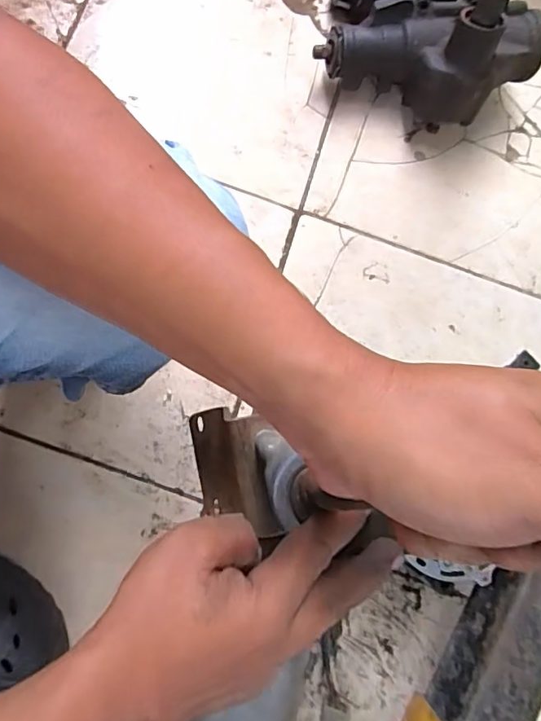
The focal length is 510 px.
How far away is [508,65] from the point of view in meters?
0.615

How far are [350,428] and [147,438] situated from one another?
1.682ft

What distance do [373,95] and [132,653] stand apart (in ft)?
2.313

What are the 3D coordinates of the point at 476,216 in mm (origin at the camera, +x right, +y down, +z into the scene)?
(283, -223, 736)

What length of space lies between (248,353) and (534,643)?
514 millimetres

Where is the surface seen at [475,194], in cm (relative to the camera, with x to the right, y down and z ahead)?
(28.4, -25.5, 73.4)

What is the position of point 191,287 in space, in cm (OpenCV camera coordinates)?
(-3.0, -3.1, 18.1)

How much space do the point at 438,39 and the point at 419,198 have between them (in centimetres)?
20.9

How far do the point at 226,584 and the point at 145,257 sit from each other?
16.2 cm

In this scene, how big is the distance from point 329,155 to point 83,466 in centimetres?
53.1

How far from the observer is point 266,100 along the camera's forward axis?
2.224ft

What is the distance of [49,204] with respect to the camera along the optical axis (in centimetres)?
17.5

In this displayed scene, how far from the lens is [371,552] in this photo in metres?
0.314

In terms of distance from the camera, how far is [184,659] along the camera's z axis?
0.244 m

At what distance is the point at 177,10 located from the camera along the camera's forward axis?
2.094 feet

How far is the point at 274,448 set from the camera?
13.39 inches

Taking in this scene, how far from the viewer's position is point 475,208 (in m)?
0.735

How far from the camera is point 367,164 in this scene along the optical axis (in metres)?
0.705
